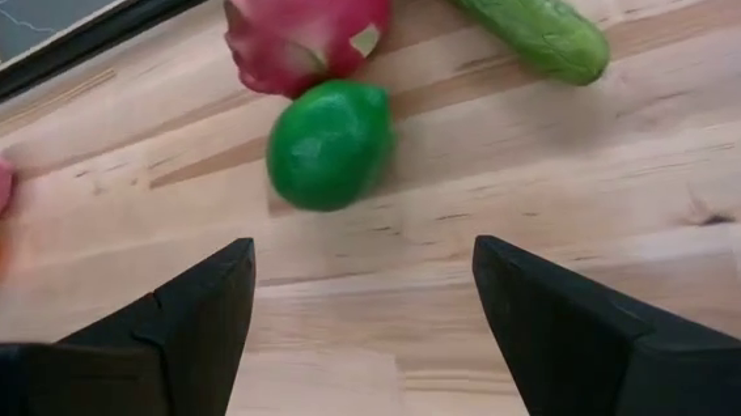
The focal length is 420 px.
Operator: in the photo, which way should the gripper shift sideways to get out of the way of the cucumber?
Robot: left
Operator: Lateral avoidance of the green round fruit seen at (329, 145): which direction should the gripper move?
Robot: right
Operator: Direction check: does moving the cucumber to the pink dragon fruit seen at (307, 4) mean going left or right in the image?
Robot: left
Operator: To bring the green round fruit seen at (329, 145) over to the pink dragon fruit seen at (307, 4), does the robot need to move it down or up in the image?
Robot: up
